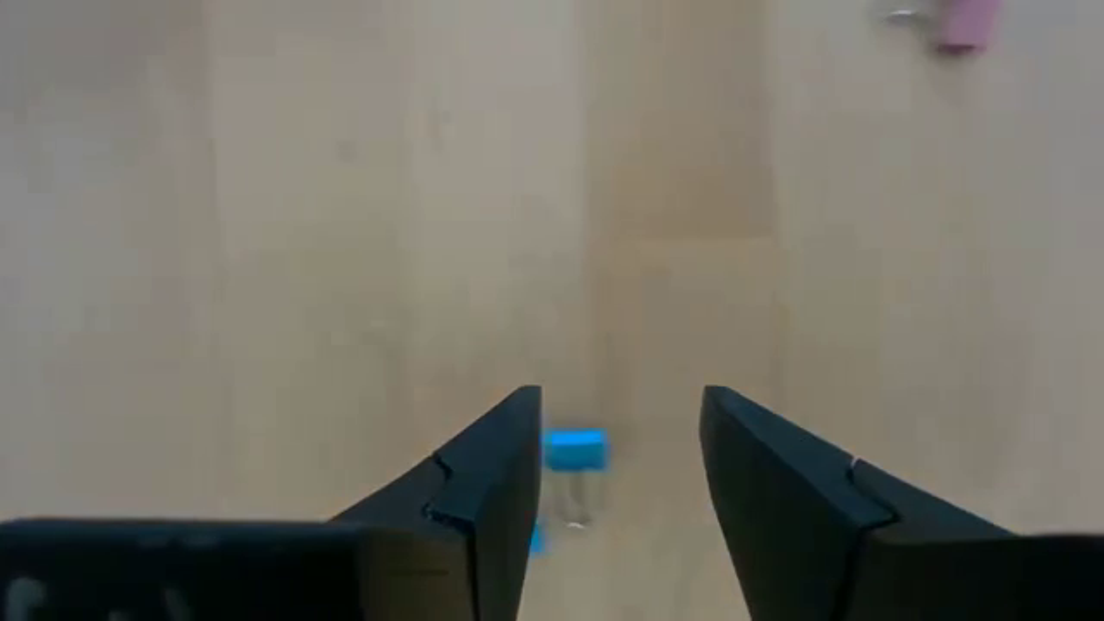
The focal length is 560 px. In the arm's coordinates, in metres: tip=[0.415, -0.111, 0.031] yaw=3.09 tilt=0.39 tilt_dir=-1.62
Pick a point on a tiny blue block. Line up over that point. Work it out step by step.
Tiny blue block: at (575, 451)
Spot straight below the gripper: (595, 393)
Error right in the image ≈ -0.006 m
Error up in the image ≈ -0.015 m
Image right, in the arm's axes = (cos(yaw), sin(yaw)) = (cos(3.09), sin(3.09)) = (-0.999, 0.052)
Image up, in the arm's axes = (-sin(yaw), cos(yaw)) = (-0.052, -0.999)
Move = error right * image right + error up * image up = -0.006 * (-0.999, 0.052) + (-0.015) * (-0.052, -0.999) = (0.007, 0.015) m
Target = tip + move = (0.415, -0.111) + (0.007, 0.015) = (0.422, -0.096) m
Length of the move = sqrt(0.007^2 + 0.015^2) = 0.017 m
Lined up to begin with (within 0.02 m)? 0.017 < 0.02, so yes
